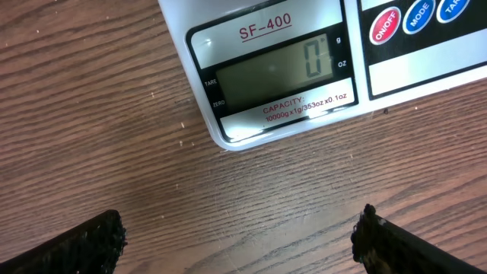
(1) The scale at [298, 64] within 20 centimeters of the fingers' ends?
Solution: Yes.
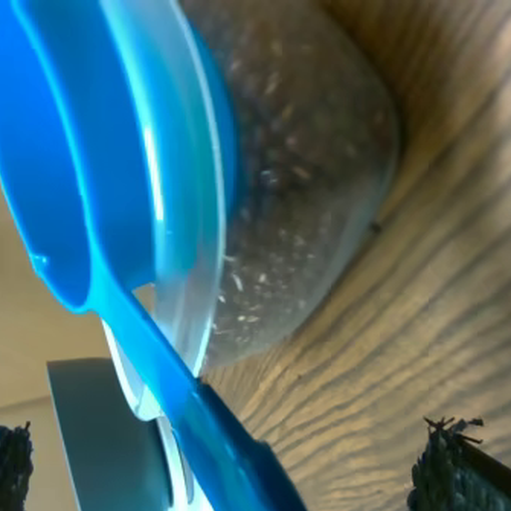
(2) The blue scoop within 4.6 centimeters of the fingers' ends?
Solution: No.
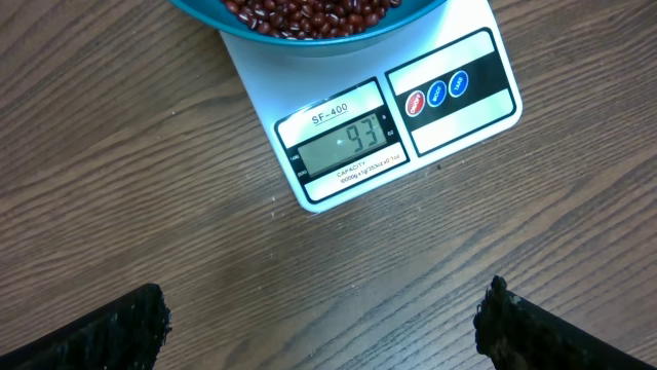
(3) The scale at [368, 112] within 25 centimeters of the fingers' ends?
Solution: Yes.
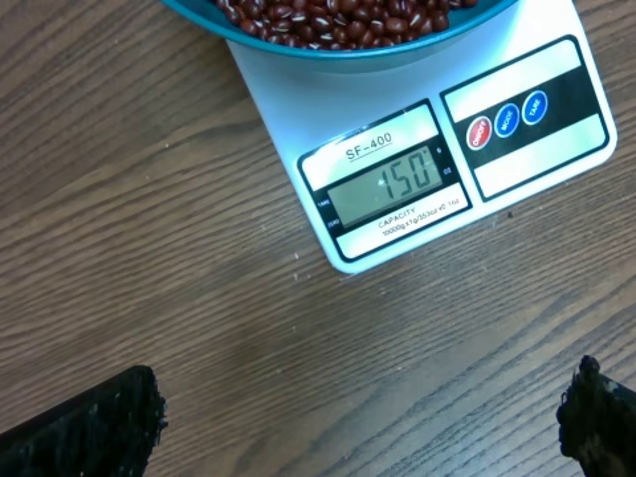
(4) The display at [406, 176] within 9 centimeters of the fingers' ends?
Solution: No.
